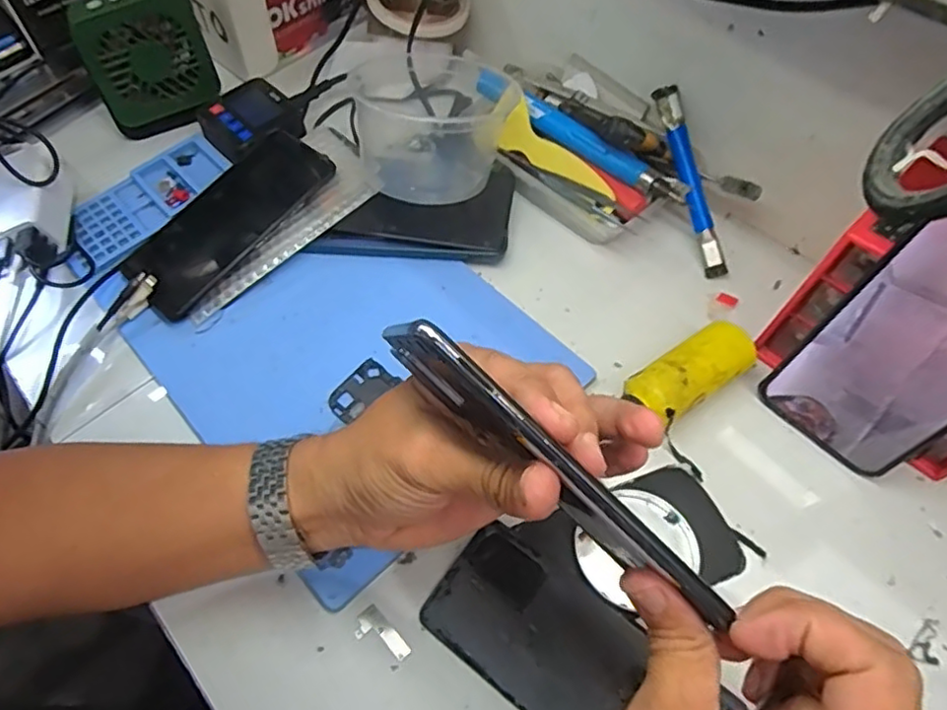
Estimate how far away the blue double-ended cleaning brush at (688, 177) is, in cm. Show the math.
Edge pixels: (663, 87), (721, 277)
Real size across the view: about 14.2 cm
Size in pixels = sqrt((721 - 663)^2 + (277 - 87)^2) = 199 px
Focal length: about 620 px
Depth = focal length * real size / size in pixels = 620 * 14.2 / 199 = 44.2 cm
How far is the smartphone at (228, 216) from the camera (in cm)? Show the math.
Edge pixels: (149, 306), (315, 149)
Real size across the view: about 17.1 cm
Size in pixels = sqrt((315 - 149)^2 + (306 - 149)^2) = 228 px
Depth = focal length * real size / size in pixels = 620 * 17.1 / 228 = 46.5 cm
